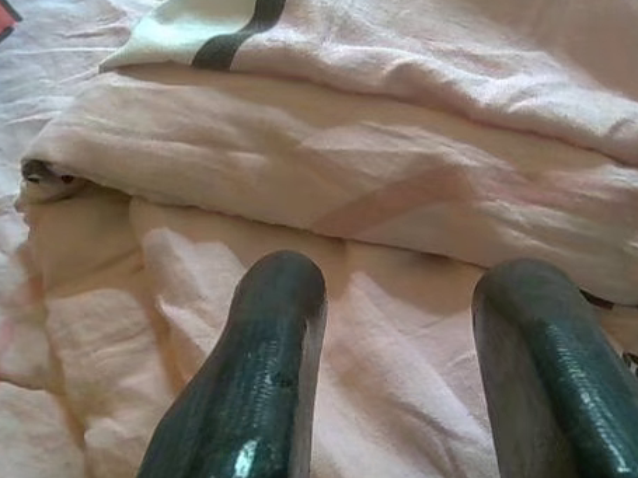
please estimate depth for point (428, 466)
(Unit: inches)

5.9 inches.

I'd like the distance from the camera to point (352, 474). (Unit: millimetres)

151 millimetres.

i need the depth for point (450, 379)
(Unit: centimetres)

15.8 centimetres.

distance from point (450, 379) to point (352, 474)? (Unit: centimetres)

3.8 centimetres.

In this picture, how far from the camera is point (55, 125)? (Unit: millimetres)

196 millimetres.

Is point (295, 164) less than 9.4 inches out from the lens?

Yes.

